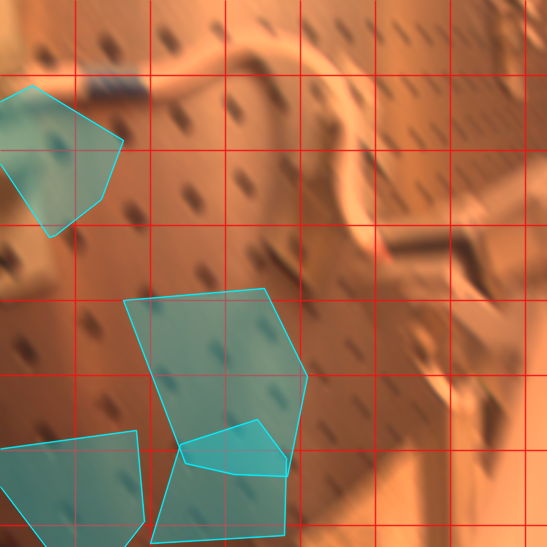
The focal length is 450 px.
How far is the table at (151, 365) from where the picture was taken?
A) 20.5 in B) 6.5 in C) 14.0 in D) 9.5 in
B
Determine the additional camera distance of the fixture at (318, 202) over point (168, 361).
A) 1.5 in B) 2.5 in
A
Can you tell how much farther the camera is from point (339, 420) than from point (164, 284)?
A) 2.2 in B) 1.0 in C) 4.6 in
A
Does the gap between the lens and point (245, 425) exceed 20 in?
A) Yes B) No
B
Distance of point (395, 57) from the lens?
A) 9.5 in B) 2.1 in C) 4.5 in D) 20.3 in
A
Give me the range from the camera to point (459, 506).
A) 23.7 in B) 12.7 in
B
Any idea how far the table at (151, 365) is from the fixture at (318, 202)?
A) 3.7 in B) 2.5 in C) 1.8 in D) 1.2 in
A
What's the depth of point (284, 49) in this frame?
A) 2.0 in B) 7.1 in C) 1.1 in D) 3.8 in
B
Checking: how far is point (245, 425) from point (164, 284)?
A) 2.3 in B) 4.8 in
A
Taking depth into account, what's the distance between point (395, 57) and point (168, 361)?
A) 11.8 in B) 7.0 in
B
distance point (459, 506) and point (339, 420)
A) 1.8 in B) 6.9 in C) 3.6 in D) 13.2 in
B
